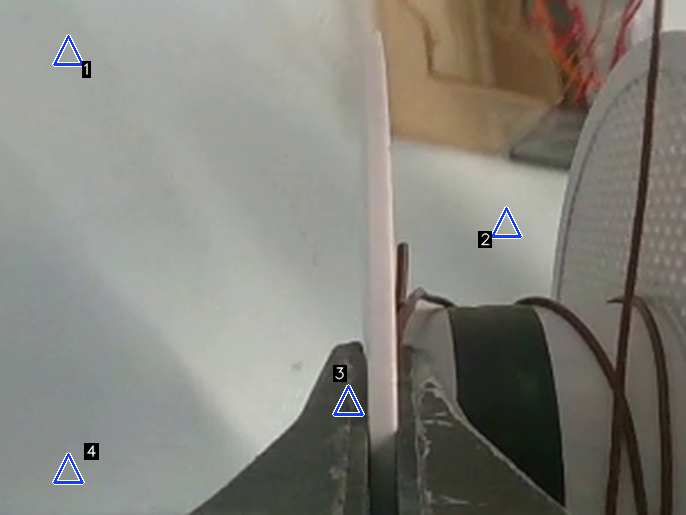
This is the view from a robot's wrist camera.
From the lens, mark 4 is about 36 centimeters away.
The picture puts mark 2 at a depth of 51 centimeters.
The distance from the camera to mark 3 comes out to 12 centimeters.
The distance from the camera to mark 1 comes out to 45 centimeters.
